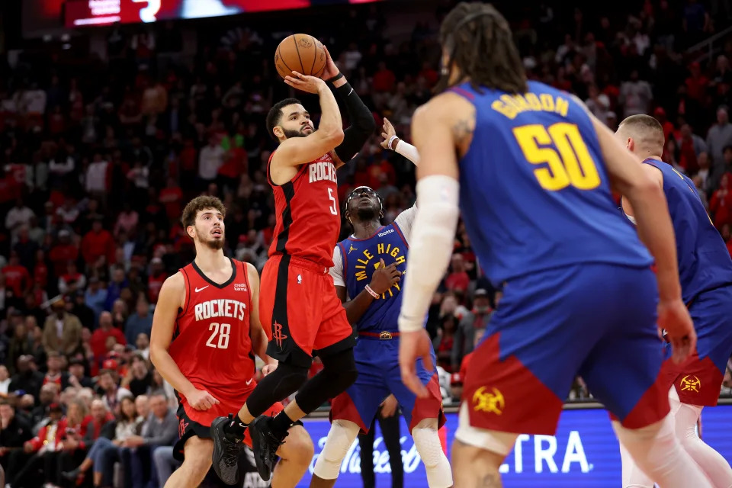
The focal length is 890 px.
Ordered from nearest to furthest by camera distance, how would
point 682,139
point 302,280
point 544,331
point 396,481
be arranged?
point 544,331
point 302,280
point 396,481
point 682,139

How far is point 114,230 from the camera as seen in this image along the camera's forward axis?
17.7 metres

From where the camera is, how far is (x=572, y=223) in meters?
2.98

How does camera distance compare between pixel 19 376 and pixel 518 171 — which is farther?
pixel 19 376

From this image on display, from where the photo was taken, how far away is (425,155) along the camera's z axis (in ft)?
10.2

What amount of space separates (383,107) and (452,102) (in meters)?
14.2

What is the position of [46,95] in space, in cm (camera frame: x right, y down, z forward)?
(-746, -347, 2077)

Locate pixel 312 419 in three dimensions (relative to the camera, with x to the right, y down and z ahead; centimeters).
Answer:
(-56, 185, 934)

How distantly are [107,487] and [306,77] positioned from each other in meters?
7.26

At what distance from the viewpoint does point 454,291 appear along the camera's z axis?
1223cm

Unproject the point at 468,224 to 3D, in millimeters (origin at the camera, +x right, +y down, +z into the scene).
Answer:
(373, -71, 3230)

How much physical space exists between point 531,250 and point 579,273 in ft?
0.58

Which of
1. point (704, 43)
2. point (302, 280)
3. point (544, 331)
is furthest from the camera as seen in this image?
point (704, 43)

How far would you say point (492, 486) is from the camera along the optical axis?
2953 mm

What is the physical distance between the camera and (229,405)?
6016 millimetres

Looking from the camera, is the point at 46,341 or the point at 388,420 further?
the point at 46,341

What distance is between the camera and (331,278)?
566 centimetres

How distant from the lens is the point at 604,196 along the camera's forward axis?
122 inches

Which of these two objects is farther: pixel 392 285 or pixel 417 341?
pixel 392 285

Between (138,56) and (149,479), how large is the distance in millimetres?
13147

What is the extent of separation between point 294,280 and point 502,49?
2531mm

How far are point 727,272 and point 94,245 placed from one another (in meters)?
14.1

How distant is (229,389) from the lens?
6.06 metres
